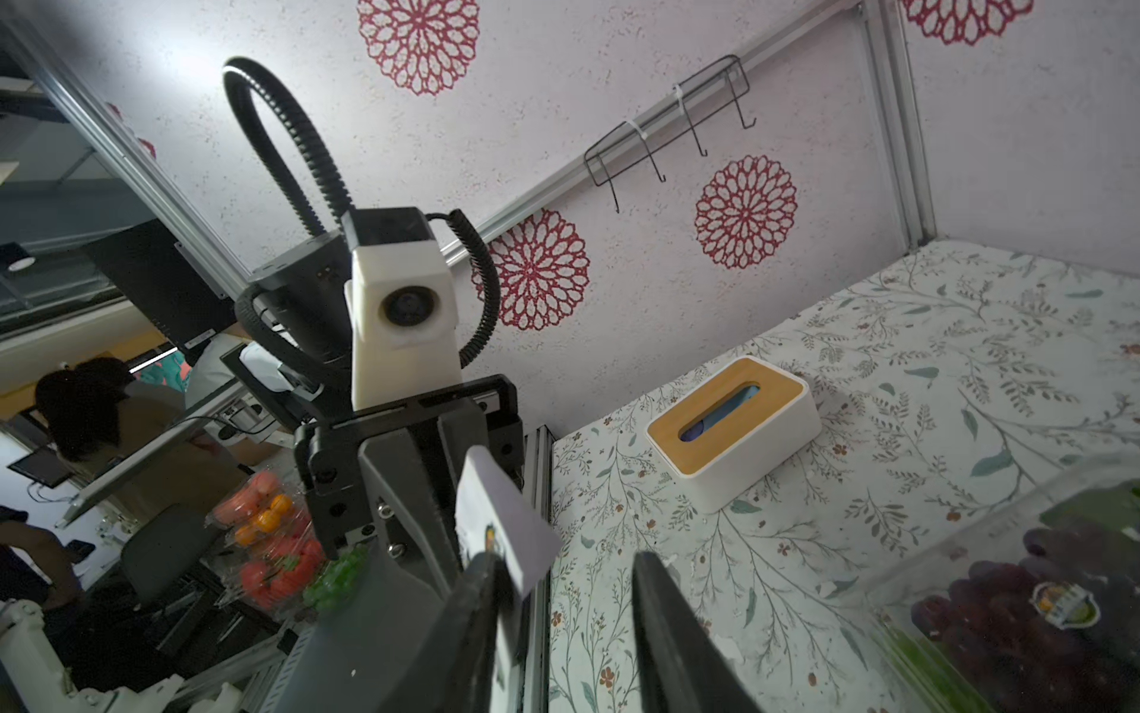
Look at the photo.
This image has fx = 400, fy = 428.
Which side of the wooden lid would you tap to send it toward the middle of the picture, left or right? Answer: right
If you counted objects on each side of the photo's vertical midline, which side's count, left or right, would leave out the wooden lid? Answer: left
